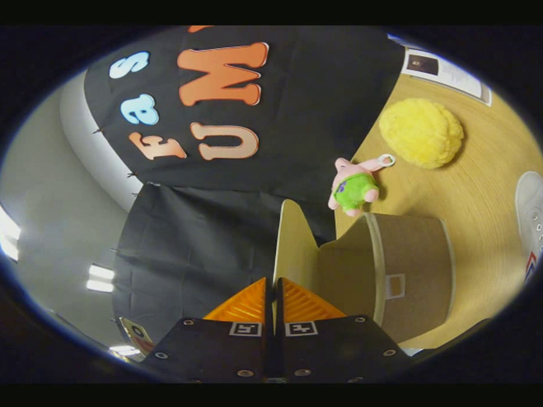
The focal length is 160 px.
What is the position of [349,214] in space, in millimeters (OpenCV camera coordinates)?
(209, 28, 386)

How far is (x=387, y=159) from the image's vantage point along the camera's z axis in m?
0.290

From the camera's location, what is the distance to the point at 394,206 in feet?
0.928

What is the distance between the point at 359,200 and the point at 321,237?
1.720 ft

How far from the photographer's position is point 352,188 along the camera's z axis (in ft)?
1.112

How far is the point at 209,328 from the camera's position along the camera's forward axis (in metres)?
0.058

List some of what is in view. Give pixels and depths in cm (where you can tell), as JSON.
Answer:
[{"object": "table", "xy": [480, 187]}, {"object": "fluffy yellow ball", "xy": [421, 133]}, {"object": "little ring", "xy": [387, 160]}, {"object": "storage box lid", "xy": [292, 240]}, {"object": "small plush toy", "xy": [354, 187], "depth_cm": 33.5}]

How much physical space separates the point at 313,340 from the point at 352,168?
37.8 centimetres

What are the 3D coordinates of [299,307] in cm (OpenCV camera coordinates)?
(1.9, 6.8, 8.6)

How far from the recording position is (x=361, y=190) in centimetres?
32.5

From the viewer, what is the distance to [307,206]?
85.6 cm

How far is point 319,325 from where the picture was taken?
6.2cm

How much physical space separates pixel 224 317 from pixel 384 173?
41.2 cm

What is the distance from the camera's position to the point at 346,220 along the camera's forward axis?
48.3 cm

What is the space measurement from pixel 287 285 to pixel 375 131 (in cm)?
45.9
